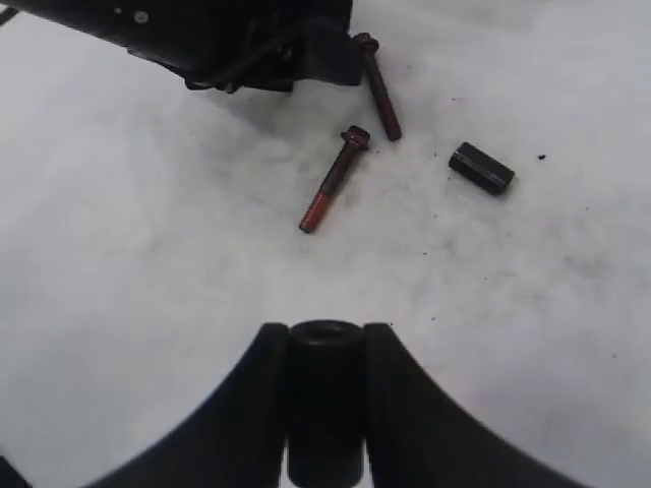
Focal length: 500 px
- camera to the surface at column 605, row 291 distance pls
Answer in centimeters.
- The depth is 26.8 cm.
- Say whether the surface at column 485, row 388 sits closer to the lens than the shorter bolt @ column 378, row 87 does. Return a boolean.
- True
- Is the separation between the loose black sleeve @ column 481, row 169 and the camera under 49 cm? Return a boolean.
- True
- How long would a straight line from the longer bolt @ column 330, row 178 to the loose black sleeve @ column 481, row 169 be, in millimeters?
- Straight line: 90 mm.
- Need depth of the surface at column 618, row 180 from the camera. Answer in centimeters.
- The camera is 28.1 cm from the surface at column 618, row 180.
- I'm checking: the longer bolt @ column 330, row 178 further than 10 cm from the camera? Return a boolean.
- True
